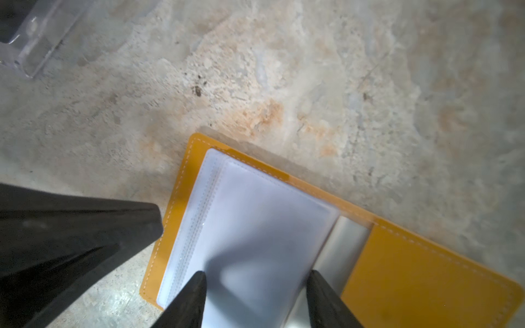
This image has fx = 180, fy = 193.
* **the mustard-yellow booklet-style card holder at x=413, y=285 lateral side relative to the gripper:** Right
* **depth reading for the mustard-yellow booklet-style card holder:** 8.6 centimetres
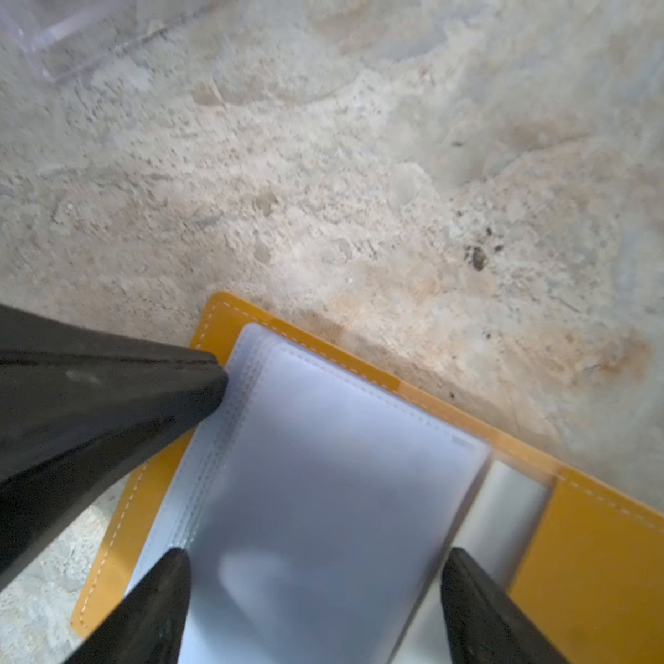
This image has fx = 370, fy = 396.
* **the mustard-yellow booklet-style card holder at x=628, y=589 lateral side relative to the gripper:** Right
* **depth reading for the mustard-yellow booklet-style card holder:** 9.4 centimetres
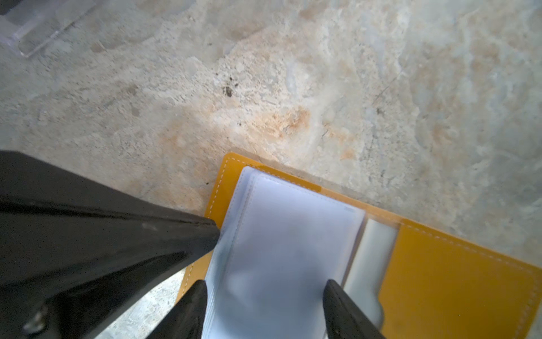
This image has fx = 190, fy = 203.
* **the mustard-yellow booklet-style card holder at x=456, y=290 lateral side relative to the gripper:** Right
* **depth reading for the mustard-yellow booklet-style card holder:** 10.4 centimetres
